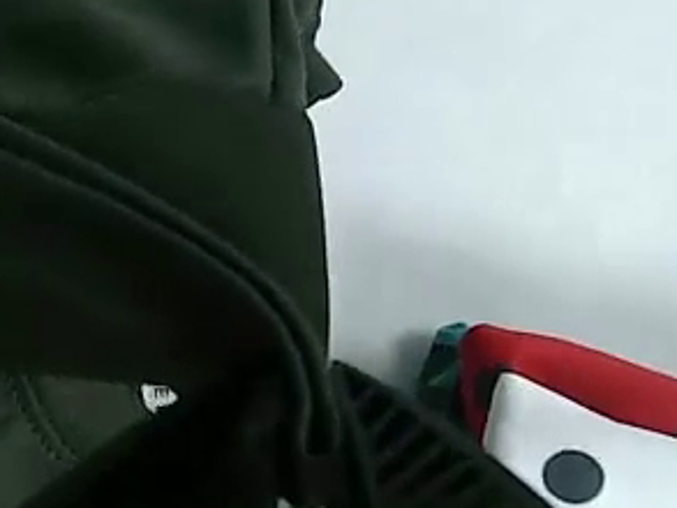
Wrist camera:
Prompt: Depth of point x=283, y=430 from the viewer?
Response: 4.9 inches

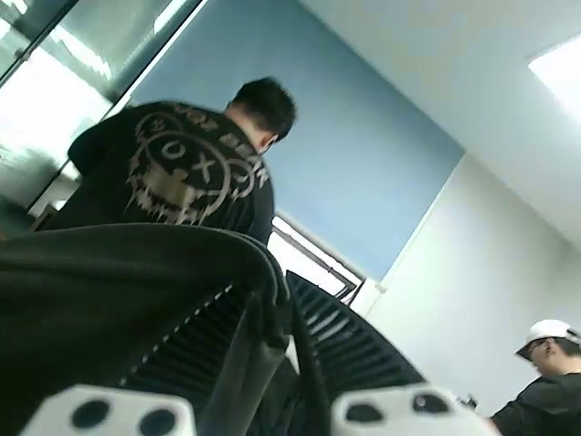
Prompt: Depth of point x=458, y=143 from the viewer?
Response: 107.2 inches

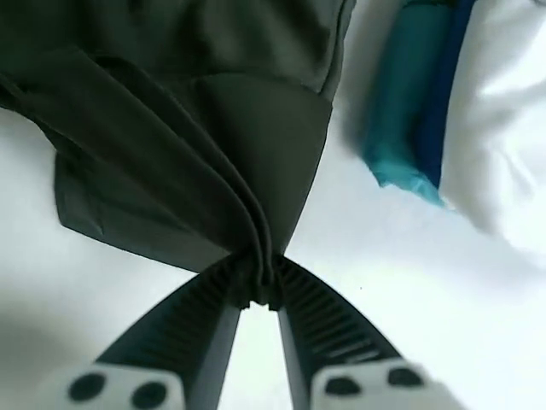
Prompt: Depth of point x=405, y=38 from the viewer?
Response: 7.4 inches

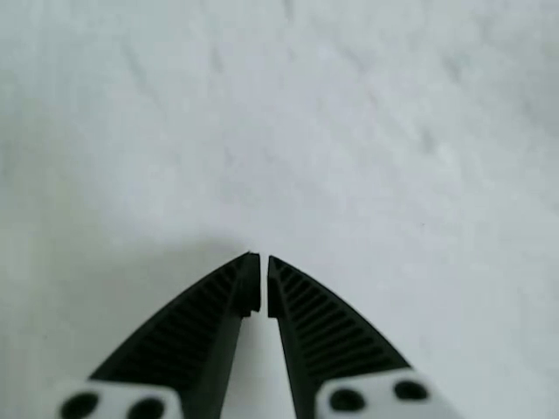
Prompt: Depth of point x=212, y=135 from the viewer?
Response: 5.9 inches

